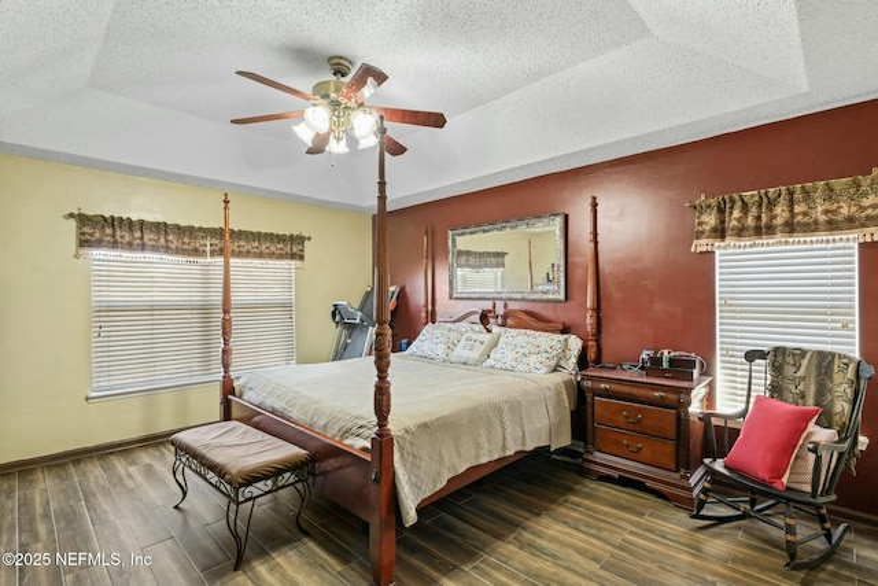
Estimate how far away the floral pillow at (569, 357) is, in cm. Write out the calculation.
Edges: (575, 334), (566, 373)
Physical span ≈ 32.9 cm
Span in the image = √((575 − 566)² + (373 − 334)²) = 40 px
Focal length ≈ 430 px
Depth = focal length × physical span ÷ span in the image = 430 × 32.9 ÷ 40 = 353.7 cm
